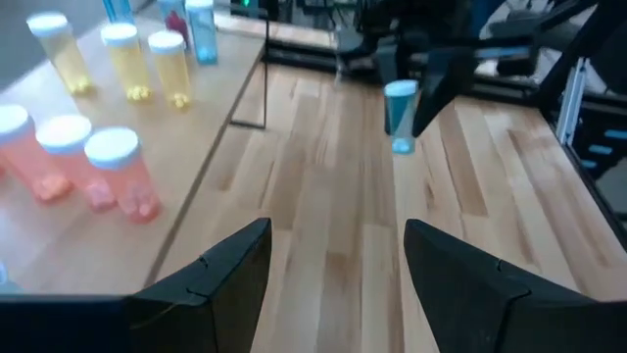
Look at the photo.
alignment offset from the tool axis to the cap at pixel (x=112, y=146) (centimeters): left: 12.0, up: 1.4
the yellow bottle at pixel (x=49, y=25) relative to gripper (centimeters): left: 22.1, up: 8.5, forward: 17.7
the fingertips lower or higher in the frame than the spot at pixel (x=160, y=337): higher
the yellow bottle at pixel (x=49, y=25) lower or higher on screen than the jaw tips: higher
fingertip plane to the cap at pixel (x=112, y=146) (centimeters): 6.9
